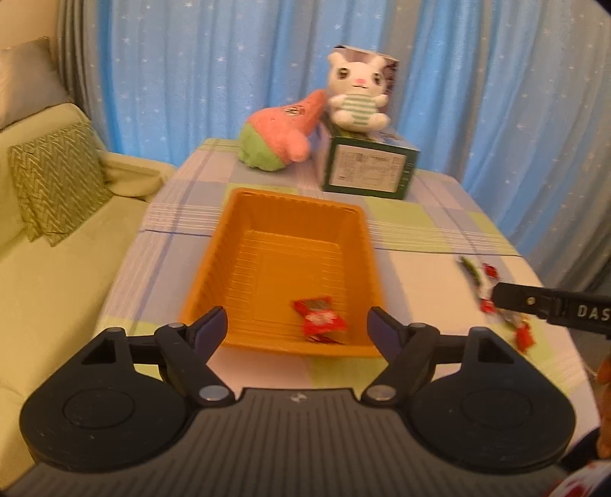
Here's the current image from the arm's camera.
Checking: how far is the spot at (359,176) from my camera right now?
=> 23.6 inches
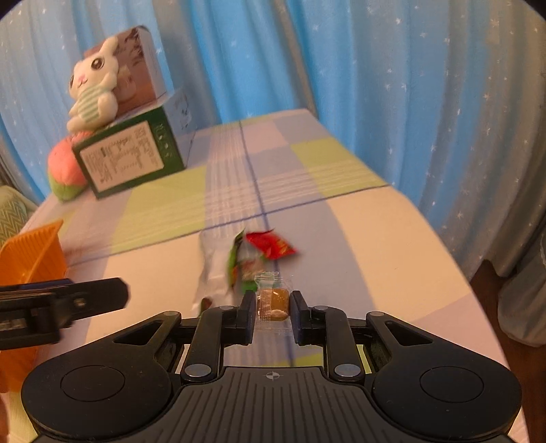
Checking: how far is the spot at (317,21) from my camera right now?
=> 18.2 inches
